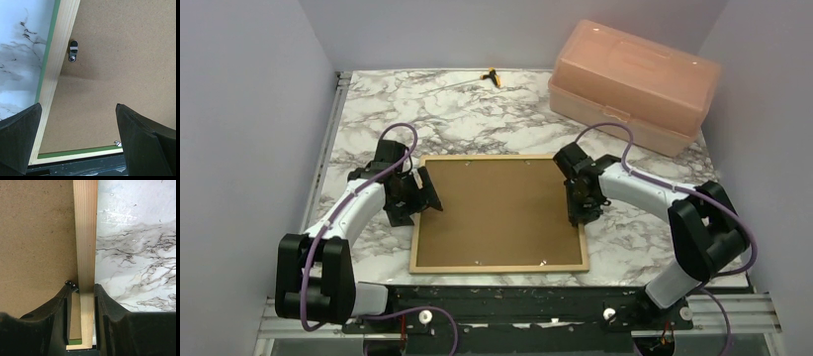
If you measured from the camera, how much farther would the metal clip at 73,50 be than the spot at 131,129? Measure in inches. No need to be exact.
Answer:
2 inches
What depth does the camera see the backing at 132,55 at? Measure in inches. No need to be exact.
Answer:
7 inches
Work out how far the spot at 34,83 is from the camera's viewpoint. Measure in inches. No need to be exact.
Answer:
6 inches
